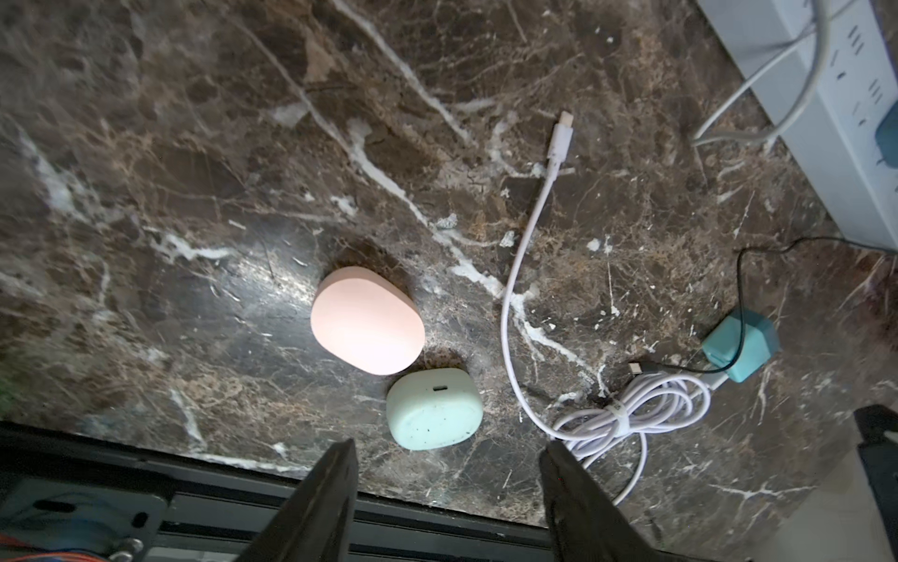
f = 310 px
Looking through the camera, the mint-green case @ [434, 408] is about 177 mm away.
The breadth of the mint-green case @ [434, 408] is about 56 mm.
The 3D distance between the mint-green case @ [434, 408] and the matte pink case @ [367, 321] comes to 64 mm.
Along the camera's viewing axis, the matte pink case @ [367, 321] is 152 mm out.
